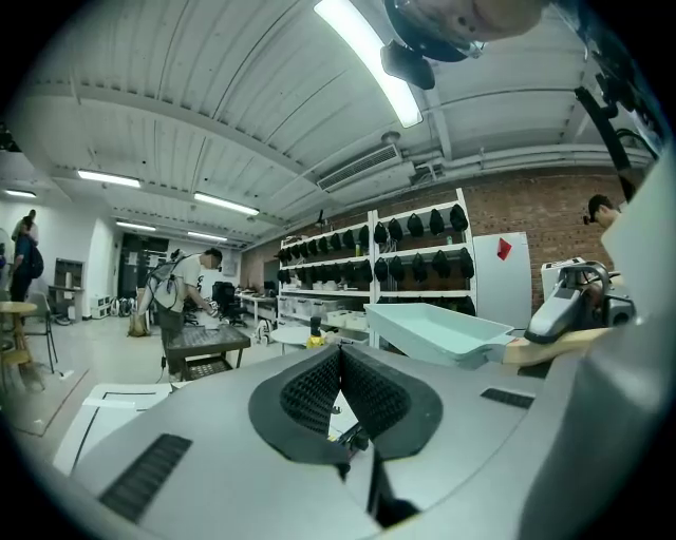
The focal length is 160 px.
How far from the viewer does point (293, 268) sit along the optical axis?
3.02 meters

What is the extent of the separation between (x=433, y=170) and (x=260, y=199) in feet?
11.63

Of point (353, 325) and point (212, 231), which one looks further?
point (212, 231)

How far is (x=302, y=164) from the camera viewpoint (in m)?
2.35

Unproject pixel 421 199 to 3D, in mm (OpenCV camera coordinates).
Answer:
(1361, -1112, 2290)

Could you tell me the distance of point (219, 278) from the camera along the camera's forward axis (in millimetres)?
5088

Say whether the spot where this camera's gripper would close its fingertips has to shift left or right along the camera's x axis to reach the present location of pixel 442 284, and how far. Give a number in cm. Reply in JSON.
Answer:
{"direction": "right", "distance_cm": 144.4}

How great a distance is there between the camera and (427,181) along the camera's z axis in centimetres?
210.4

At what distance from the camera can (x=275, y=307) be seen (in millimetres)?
4240

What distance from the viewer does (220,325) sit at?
149.1 centimetres

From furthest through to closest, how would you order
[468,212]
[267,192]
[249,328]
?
[249,328] > [267,192] > [468,212]

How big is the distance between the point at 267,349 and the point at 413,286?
273.2 cm

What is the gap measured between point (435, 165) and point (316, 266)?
2402 millimetres

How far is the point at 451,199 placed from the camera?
6.549 ft

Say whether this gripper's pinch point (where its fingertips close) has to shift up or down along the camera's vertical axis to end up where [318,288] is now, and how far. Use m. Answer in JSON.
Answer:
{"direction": "down", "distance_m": 0.283}

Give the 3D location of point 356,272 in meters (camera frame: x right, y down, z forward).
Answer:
(0.245, 0.056, 2.069)

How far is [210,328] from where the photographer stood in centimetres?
132.0

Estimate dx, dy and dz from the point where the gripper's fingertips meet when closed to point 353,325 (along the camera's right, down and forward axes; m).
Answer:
(0.189, 0.668, 1.830)

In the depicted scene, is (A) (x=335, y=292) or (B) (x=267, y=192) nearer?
(A) (x=335, y=292)

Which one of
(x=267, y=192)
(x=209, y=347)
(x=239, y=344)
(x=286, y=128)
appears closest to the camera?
(x=209, y=347)

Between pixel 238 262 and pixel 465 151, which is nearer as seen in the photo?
pixel 465 151

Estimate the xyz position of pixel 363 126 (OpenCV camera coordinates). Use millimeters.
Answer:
(332, -1812, 1612)

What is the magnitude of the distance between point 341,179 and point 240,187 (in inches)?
85.10

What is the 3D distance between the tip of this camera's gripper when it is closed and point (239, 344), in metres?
1.42

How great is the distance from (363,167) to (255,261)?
4.86m

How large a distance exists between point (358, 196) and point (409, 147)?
119.8cm

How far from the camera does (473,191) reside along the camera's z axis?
1.78 meters
